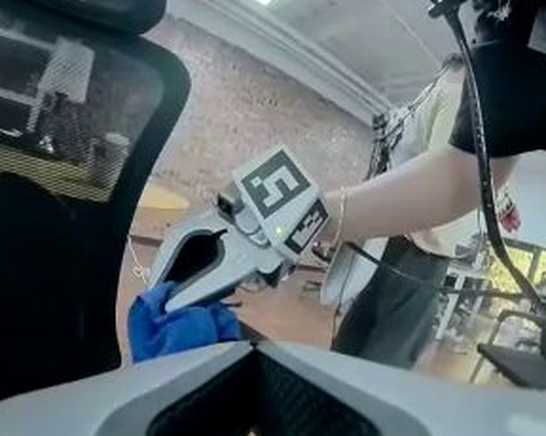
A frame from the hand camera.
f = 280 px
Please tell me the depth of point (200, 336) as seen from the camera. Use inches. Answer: 9
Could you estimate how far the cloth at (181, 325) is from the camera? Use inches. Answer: 9
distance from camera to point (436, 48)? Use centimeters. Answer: 253
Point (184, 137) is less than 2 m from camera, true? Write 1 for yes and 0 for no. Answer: 0
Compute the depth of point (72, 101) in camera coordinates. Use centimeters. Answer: 31
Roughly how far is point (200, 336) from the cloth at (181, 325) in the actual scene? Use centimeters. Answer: 2
